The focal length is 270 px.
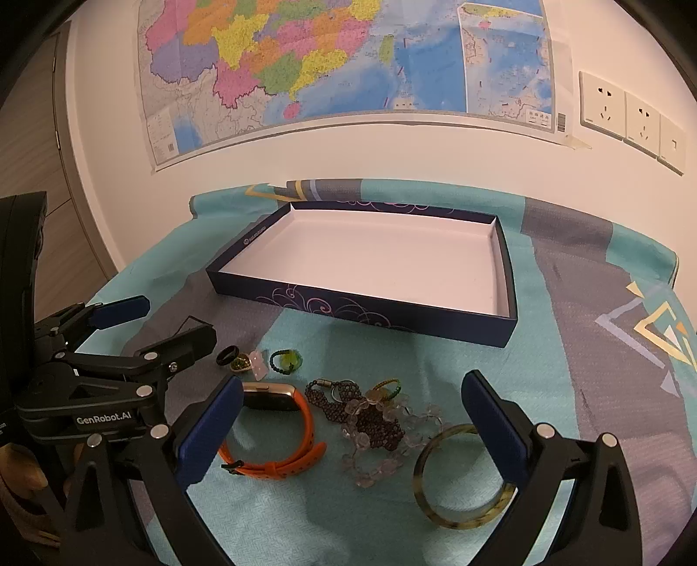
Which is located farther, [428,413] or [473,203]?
[473,203]

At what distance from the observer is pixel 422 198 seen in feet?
1.20

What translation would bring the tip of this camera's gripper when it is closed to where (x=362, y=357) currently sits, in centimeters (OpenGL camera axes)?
(0.8, -0.5, -6.4)

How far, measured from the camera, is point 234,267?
29.2 centimetres

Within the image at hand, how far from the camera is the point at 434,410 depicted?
15.3cm

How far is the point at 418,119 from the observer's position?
1.016 feet

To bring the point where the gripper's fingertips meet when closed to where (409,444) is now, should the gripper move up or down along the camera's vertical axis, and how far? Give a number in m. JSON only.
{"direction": "down", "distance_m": 0.048}

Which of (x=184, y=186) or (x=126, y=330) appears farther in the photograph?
(x=184, y=186)

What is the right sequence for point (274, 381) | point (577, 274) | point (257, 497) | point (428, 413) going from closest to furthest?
point (257, 497) < point (428, 413) < point (274, 381) < point (577, 274)

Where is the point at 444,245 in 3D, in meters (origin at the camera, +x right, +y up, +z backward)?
(0.112, 0.066, -0.296)

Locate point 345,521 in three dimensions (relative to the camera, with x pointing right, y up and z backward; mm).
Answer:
(-2, -117, -106)

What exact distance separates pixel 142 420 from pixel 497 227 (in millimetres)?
350

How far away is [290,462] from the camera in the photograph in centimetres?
12.3

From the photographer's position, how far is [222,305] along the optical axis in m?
0.26

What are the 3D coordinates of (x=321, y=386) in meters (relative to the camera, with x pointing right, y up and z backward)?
(-0.020, -0.059, -0.178)

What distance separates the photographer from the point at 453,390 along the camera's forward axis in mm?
162

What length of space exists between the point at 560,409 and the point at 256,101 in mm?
584

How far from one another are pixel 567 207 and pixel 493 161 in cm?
13.9

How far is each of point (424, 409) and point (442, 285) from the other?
12.8 cm

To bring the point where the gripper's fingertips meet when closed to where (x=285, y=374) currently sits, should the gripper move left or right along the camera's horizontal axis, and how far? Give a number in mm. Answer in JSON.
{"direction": "left", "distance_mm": 48}

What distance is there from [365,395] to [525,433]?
105mm

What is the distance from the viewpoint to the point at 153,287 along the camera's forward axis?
30.9 centimetres

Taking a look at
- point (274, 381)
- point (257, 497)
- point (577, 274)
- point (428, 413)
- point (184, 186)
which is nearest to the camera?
point (257, 497)

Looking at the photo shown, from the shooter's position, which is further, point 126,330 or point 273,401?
point 126,330

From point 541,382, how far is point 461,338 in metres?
0.07

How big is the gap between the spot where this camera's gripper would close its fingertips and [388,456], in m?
0.06

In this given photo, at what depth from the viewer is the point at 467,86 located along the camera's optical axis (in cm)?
25.0
